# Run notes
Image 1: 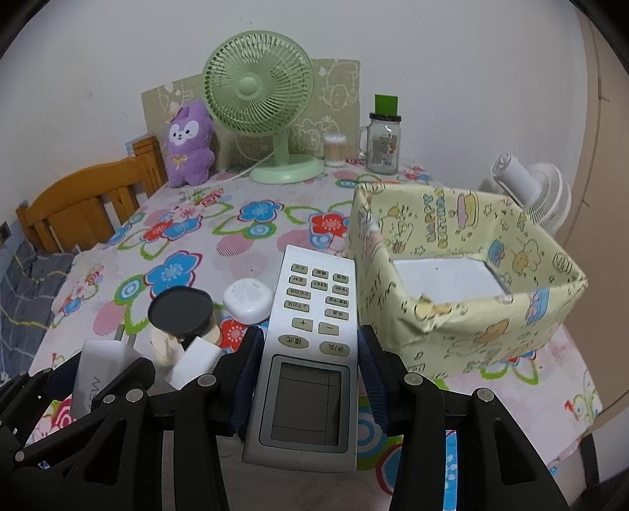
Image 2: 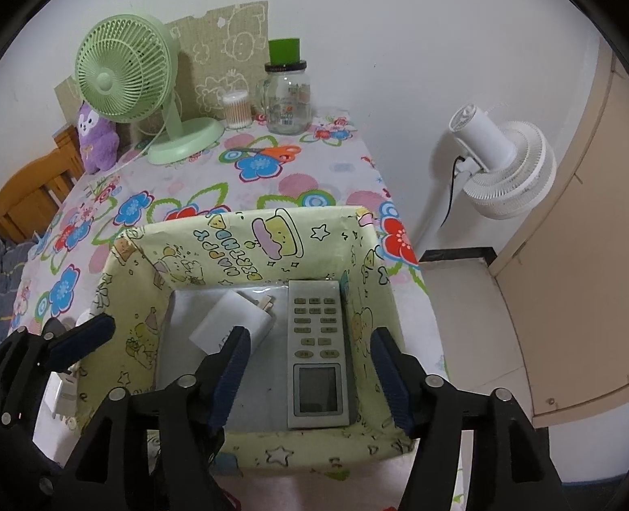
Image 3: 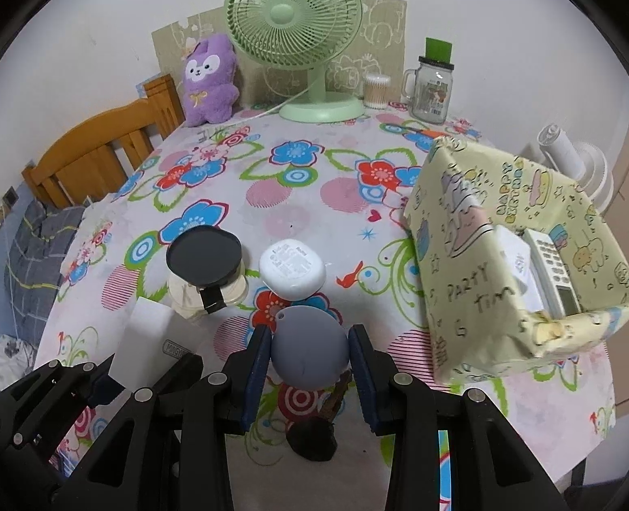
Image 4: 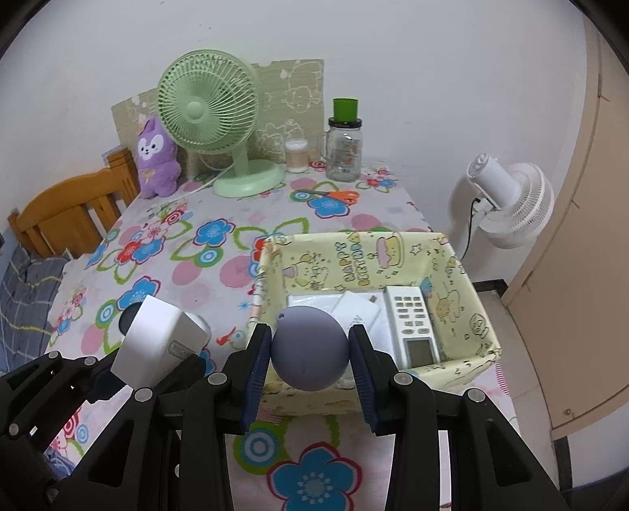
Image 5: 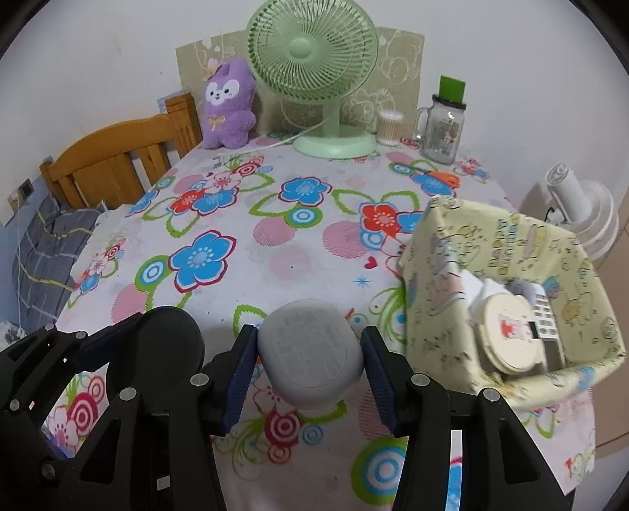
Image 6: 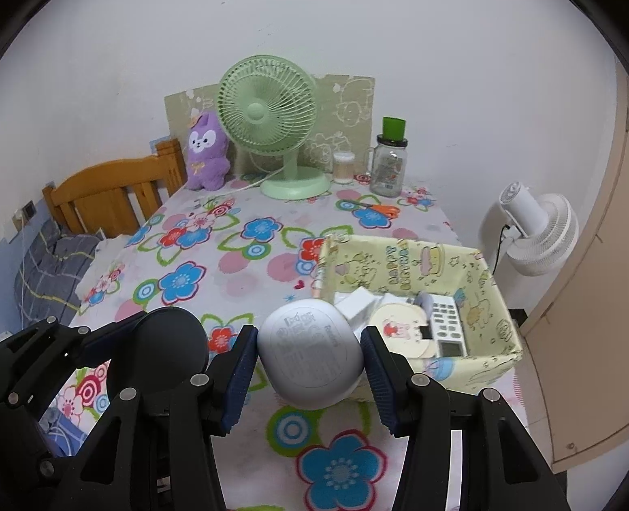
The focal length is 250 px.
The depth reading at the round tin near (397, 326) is twenty-four centimetres.
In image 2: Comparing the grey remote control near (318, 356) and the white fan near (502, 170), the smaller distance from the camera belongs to the grey remote control.
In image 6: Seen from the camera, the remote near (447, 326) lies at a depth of twenty-six centimetres.
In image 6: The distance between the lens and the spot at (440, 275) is twenty-eight centimetres.
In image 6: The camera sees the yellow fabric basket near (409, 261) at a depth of twenty-eight centimetres.
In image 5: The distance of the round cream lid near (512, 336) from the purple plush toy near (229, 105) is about fifty-nine centimetres.
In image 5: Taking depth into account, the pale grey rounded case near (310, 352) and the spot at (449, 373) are seven centimetres apart.
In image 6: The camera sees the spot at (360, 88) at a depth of fifty-two centimetres.
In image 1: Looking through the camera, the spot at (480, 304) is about eleven centimetres away.
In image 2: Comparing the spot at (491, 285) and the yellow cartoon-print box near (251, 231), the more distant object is the spot at (491, 285).
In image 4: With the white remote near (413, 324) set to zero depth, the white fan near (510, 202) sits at twenty-seven centimetres.
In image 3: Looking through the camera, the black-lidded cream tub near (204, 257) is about nineteen centimetres away.
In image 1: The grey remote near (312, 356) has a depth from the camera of ten centimetres.
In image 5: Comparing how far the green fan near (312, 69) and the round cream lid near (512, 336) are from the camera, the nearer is the round cream lid.
